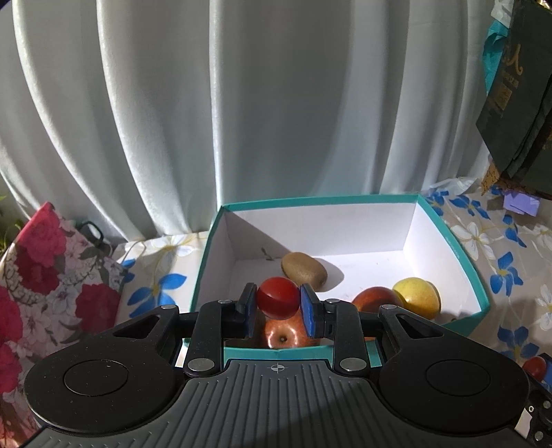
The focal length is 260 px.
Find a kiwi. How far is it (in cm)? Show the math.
Pixel: (304, 270)
Edges: (284, 255), (323, 285)
Span in the image = √((323 − 284)² + (285 − 255)²) = 49 px
Actual span ≈ 6.9 cm
Depth = focal length × actual span / span in the image = 260 × 6.9 / 49 = 36.6 cm
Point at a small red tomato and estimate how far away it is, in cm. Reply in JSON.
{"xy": [277, 298], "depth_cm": 13.7}
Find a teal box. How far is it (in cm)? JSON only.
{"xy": [320, 201], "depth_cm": 34.0}
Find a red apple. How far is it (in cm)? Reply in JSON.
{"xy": [283, 335], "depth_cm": 25.1}
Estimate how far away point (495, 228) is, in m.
0.404
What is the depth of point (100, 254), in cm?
35.3
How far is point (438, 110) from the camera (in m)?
0.402
